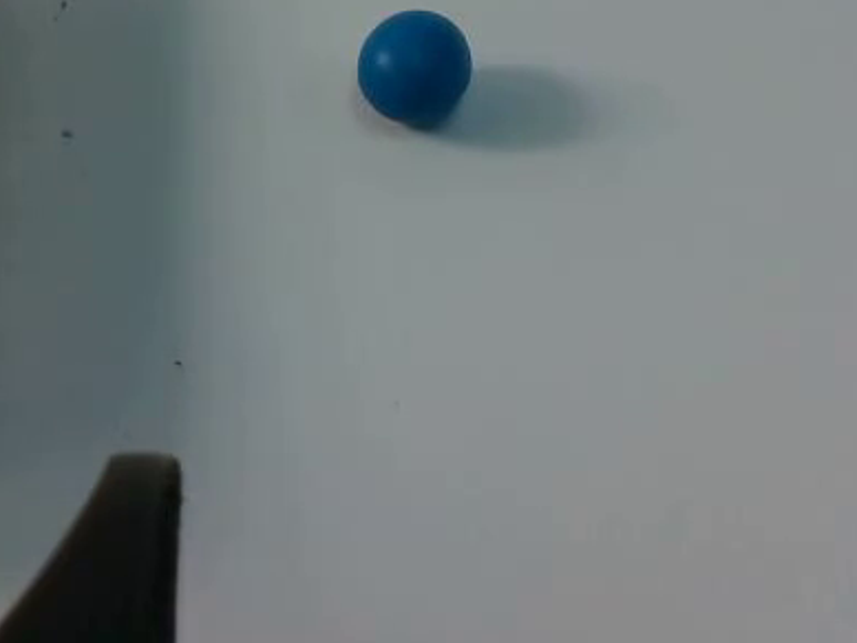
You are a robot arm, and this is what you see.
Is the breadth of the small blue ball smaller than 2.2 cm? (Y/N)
N

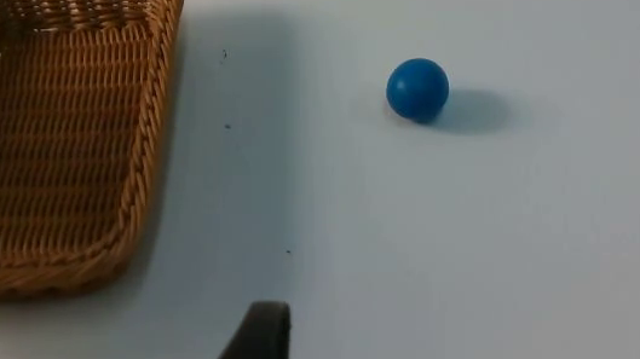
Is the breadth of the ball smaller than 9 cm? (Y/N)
Y

